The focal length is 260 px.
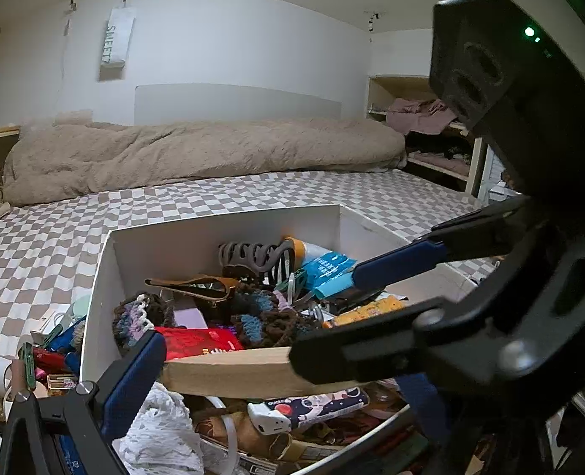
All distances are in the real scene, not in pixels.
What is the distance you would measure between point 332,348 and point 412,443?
17.9cm

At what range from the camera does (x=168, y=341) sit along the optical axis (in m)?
0.157

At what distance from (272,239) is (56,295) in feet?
1.140

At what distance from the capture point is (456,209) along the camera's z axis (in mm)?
899

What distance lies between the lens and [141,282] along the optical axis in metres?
0.261

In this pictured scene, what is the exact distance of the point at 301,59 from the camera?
1.219 m

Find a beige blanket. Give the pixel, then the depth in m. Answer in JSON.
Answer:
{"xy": [191, 155], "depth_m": 0.875}

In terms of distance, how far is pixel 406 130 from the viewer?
1341 mm

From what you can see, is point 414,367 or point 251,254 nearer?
point 414,367

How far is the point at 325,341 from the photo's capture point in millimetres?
72

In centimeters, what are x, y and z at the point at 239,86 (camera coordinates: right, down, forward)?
(-24.7, -76.5, 112.5)

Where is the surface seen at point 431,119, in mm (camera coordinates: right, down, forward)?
(792, -675, 1205)

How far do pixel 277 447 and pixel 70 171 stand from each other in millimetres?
953

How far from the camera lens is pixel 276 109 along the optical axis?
50.23 inches

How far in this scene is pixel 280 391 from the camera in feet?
0.291

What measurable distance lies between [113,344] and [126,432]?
13.0 centimetres

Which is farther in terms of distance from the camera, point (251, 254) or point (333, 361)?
point (251, 254)

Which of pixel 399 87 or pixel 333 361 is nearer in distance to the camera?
pixel 333 361
